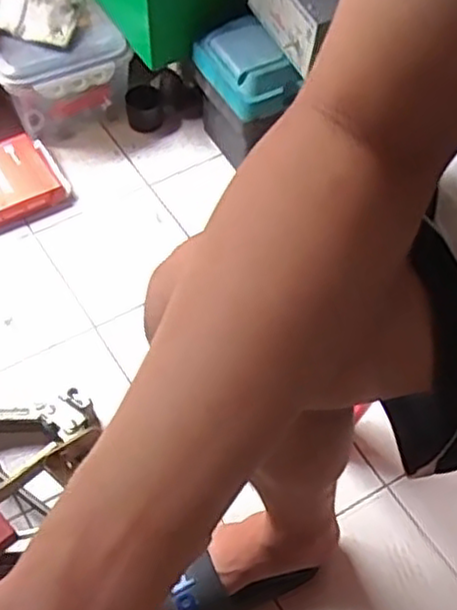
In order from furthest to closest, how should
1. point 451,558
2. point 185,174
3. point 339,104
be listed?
point 185,174 → point 451,558 → point 339,104

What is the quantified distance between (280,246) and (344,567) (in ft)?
1.924

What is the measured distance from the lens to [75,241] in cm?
106.2

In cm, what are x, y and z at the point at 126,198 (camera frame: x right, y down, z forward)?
(-15.5, -15.6, 110.6)

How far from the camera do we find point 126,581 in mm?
249

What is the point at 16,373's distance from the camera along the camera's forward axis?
90.1cm

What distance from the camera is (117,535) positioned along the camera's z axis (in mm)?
252

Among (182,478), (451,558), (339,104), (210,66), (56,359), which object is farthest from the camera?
(210,66)

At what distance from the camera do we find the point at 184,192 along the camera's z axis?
1123 millimetres

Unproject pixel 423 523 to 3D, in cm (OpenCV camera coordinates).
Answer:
(23.5, 26.2, 82.3)

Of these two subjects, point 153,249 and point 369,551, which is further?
point 153,249

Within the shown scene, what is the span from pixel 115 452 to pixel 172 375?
0.129 ft

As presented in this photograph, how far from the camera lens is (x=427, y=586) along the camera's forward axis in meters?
0.782

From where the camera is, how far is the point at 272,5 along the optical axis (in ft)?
3.293

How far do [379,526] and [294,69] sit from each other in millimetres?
620

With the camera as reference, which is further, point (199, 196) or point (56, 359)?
point (199, 196)

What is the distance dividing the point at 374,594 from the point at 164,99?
0.819m

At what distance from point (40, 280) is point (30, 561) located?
806 mm

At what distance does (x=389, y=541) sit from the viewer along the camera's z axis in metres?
0.810

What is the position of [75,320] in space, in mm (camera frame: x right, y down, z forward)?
(-210, 23, 973)

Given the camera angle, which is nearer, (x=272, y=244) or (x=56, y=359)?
(x=272, y=244)

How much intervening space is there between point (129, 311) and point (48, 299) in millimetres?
115

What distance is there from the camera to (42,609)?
0.774 feet
